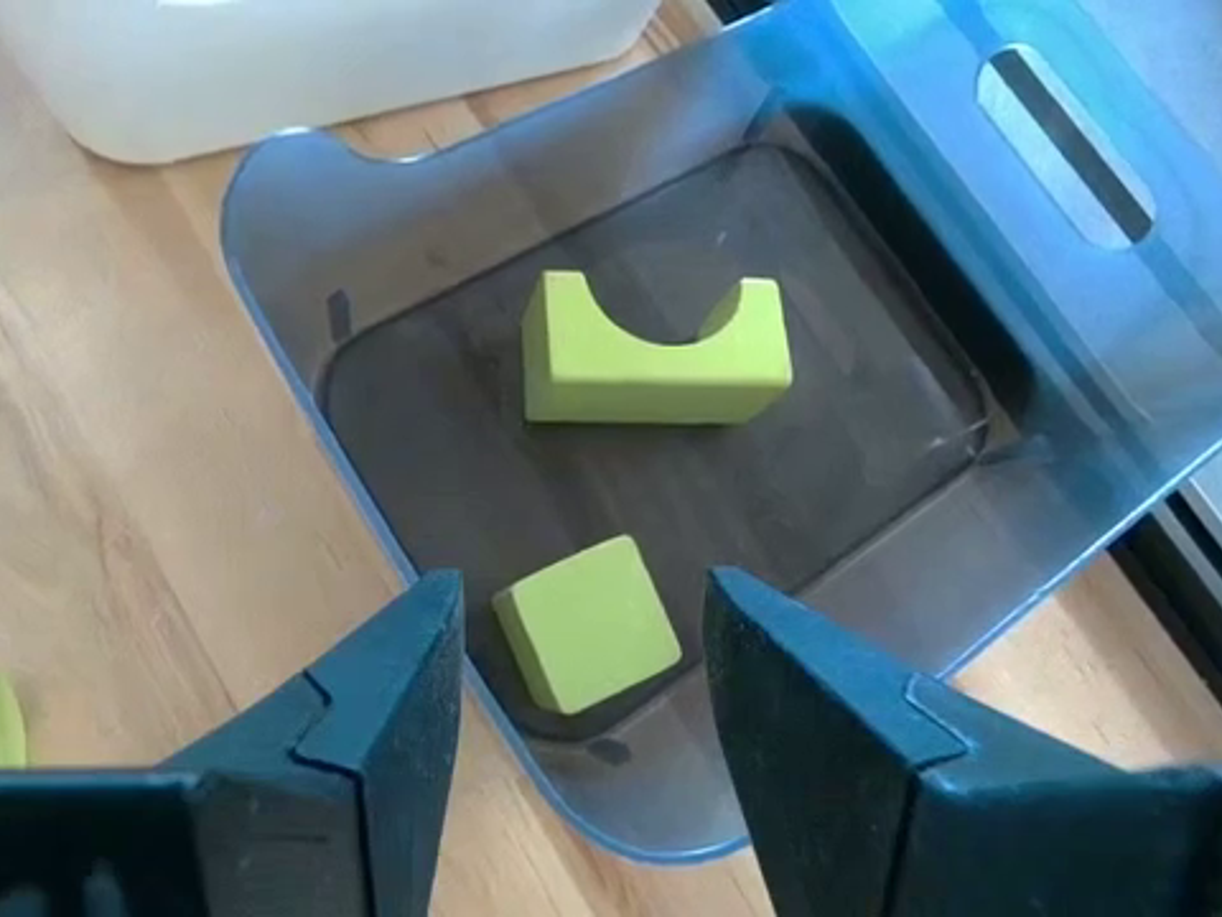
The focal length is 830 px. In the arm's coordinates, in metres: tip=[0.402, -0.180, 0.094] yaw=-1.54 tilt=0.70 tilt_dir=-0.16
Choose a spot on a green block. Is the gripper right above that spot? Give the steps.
Green block: pixel (586, 627)
Where the gripper would land: (502, 663)
Gap right in the image ≈ 0.016 m
Gap up in the image ≈ 0.007 m
Image right, in the arm's axes = (cos(yaw), sin(yaw)) = (cos(-1.54), sin(-1.54)) = (0.031, -1.000)
Image up, in the arm's axes = (-sin(yaw), cos(yaw)) = (1.000, 0.031)
Move = gap right × image right + gap up × image up = 0.016 × (0.031, -1.000) + 0.007 × (1.000, 0.031) = (0.007, -0.016) m
New position = tip + move = (0.402, -0.180) + (0.007, -0.016) = (0.409, -0.196) m
Distance to move = √(0.007² + (-0.016)²) = 0.017 m
Lined up (within 0.02 m)? 0.017 < 0.02, so yes
